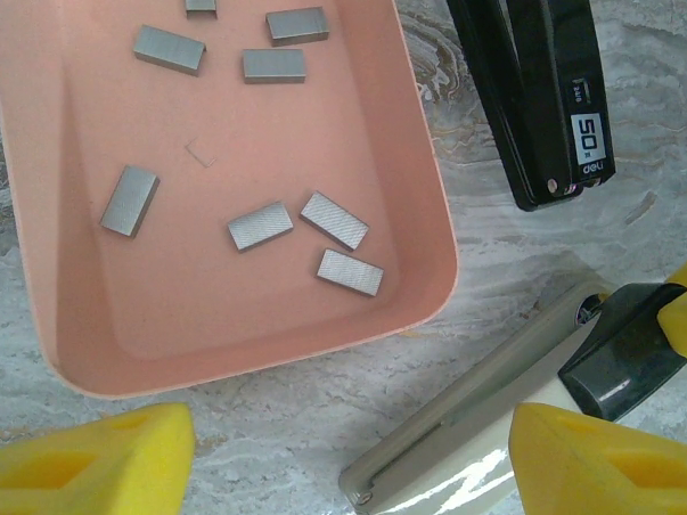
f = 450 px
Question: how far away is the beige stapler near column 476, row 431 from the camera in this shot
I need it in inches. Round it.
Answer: 6 inches

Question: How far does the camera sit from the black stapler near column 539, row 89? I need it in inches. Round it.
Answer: 7 inches

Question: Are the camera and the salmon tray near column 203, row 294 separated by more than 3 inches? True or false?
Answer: true

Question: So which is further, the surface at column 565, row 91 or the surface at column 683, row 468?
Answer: the surface at column 565, row 91

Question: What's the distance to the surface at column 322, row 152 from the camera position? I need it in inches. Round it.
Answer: 8 inches

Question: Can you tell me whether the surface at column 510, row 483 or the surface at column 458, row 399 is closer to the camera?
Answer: the surface at column 510, row 483

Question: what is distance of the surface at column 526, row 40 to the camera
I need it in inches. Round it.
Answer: 7 inches

